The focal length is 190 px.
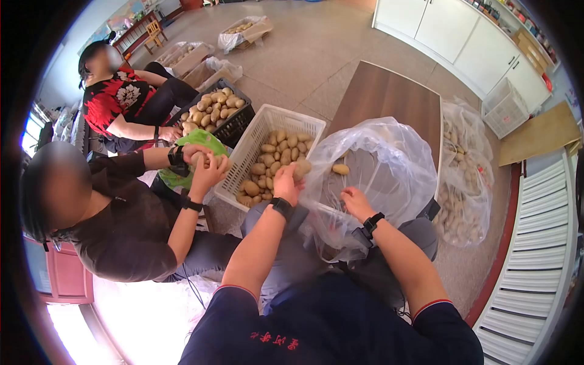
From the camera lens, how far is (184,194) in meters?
0.459

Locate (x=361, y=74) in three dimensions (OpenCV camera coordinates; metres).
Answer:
(0.301, -0.633, 0.834)

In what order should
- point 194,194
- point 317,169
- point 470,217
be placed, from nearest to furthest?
1. point 194,194
2. point 317,169
3. point 470,217

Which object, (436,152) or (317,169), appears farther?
(436,152)

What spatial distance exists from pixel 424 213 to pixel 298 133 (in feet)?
2.223

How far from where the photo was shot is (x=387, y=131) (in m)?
0.670

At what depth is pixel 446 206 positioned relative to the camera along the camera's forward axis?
2.918 ft

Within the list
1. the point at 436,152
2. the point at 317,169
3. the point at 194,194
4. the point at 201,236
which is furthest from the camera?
the point at 436,152

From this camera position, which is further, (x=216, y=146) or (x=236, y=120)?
(x=236, y=120)

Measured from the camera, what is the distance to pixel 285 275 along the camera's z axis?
48.3cm

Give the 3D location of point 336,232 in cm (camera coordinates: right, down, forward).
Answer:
(10.9, 14.7, 65.3)

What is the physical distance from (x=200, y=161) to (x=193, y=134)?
0.822ft

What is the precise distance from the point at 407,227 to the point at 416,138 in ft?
1.024

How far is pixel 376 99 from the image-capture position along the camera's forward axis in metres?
0.796

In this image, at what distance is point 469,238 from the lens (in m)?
0.831

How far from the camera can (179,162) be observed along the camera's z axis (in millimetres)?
526

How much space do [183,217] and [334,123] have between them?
665mm

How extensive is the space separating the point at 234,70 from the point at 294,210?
1.193m

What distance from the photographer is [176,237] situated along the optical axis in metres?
0.397

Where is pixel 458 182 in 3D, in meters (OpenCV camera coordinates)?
(0.920, -0.052, 0.850)

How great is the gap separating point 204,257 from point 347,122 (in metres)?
0.730

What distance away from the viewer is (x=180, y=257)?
406 millimetres

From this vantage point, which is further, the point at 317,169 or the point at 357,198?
the point at 317,169
